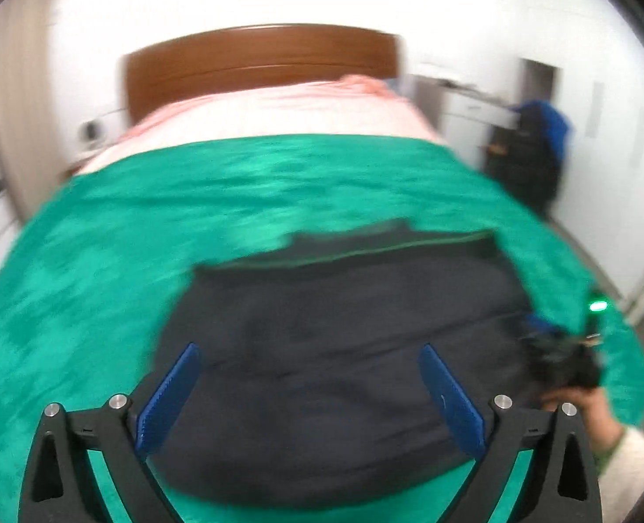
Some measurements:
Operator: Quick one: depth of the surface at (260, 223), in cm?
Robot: 47.3 cm.
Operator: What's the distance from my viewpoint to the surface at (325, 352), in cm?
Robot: 24.4 cm.
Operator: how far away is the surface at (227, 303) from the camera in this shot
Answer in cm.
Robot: 27.5 cm.
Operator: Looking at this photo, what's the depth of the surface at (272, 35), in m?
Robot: 1.216 m.
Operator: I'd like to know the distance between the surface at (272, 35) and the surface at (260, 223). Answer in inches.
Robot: 60.0 in.
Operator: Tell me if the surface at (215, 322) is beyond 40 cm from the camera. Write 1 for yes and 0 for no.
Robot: 0
